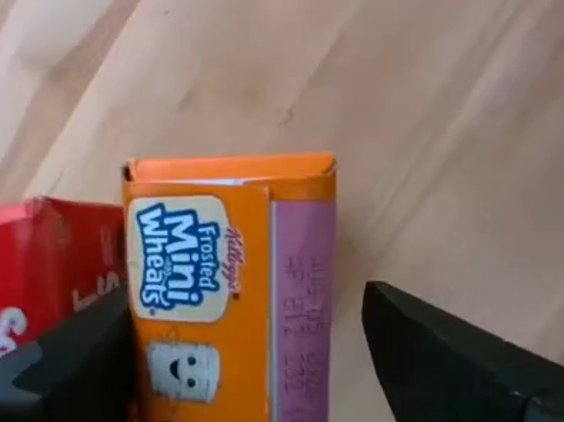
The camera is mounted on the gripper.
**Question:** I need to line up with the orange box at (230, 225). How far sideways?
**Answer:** left 0.8 centimetres

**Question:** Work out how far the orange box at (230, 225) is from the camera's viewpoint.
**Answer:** 7.5 centimetres

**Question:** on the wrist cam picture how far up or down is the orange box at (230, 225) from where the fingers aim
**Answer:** up 2.9 centimetres

